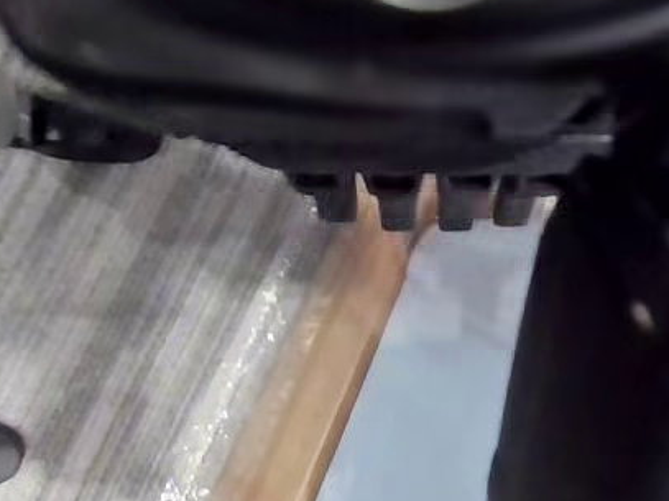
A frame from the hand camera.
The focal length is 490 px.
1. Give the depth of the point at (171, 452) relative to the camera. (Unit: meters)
0.710 m or so.
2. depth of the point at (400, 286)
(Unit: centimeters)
That's 53.7 cm.
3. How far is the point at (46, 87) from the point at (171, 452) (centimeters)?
Best guess: 46.5 cm.
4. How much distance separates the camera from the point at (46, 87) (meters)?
Depth: 0.579 m.
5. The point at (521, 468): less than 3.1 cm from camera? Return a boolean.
false
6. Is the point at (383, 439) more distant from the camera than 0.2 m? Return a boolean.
true
